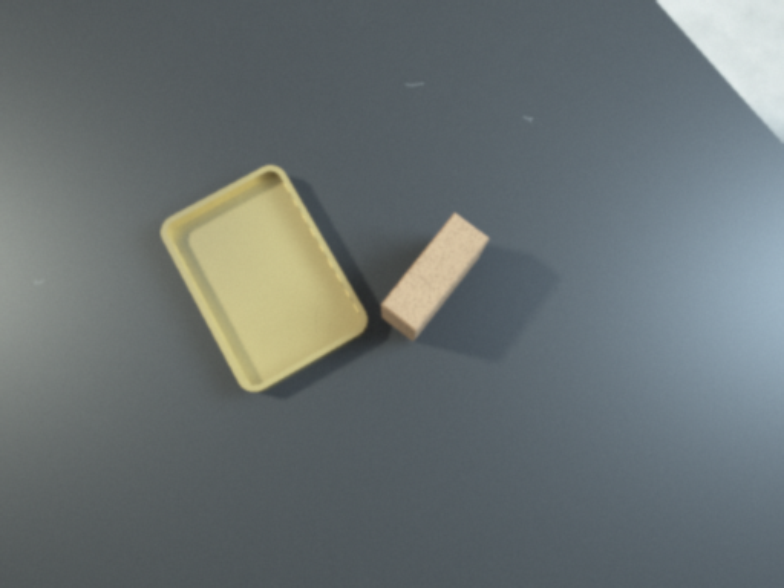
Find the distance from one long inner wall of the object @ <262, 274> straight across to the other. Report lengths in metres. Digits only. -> 0.060
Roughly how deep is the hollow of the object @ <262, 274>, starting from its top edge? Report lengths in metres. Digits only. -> 0.008
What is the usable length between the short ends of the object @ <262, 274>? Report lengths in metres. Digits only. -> 0.088
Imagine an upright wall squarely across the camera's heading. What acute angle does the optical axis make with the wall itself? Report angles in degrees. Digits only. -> 11
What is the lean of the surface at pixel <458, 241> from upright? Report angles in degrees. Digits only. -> 90
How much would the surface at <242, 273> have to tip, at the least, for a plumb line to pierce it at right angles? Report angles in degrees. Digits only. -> 0
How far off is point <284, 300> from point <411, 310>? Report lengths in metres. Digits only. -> 0.070
